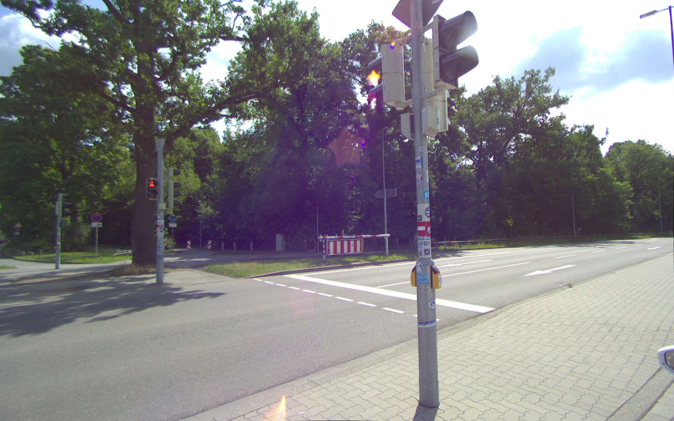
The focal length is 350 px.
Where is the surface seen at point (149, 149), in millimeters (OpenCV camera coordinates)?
(-7758, -2506, 14128)

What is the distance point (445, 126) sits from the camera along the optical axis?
3.11 metres

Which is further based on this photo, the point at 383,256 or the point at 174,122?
the point at 383,256

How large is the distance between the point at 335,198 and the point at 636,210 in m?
72.0

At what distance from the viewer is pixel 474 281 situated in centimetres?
932

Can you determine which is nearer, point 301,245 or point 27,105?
point 301,245

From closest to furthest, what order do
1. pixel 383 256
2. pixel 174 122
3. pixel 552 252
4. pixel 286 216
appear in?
pixel 174 122
pixel 383 256
pixel 552 252
pixel 286 216

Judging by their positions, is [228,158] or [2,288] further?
[228,158]

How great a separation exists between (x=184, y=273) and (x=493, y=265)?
11143 mm

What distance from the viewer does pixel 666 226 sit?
71234 mm

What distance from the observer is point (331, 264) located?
44.8ft

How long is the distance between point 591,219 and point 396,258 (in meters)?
58.4

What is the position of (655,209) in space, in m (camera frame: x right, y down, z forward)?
(60.93, -0.66, 66.71)

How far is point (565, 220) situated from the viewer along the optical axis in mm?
63761

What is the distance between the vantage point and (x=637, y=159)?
6575 centimetres

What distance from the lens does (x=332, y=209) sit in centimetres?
2939

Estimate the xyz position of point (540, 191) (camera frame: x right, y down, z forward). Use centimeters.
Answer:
(3015, -312, 5183)

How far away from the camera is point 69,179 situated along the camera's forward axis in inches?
1338

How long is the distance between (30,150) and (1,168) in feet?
13.3

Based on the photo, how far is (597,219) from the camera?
62.5 m

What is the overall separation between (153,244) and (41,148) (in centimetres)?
2839

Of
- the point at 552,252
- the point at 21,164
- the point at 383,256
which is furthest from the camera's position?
the point at 21,164

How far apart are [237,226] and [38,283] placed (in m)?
26.7
